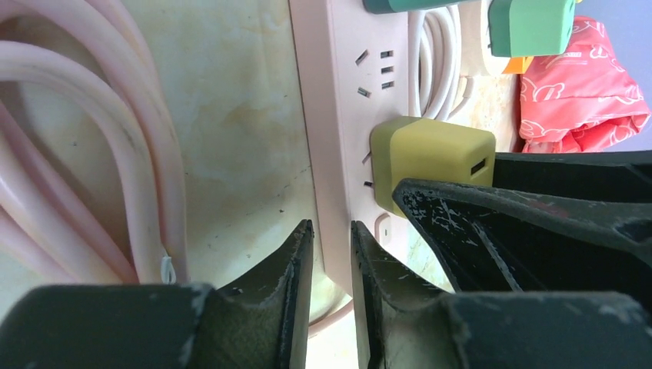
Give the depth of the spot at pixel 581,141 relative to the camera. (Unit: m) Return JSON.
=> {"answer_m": 0.458}
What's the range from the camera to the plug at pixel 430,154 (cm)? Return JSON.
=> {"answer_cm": 12.4}
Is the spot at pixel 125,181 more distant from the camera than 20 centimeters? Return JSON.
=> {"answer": false}
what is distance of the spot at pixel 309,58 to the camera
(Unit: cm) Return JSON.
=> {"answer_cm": 13.4}
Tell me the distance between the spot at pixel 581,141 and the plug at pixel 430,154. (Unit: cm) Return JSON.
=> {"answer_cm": 46.0}
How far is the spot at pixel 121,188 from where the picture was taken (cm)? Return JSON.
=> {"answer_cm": 10.1}
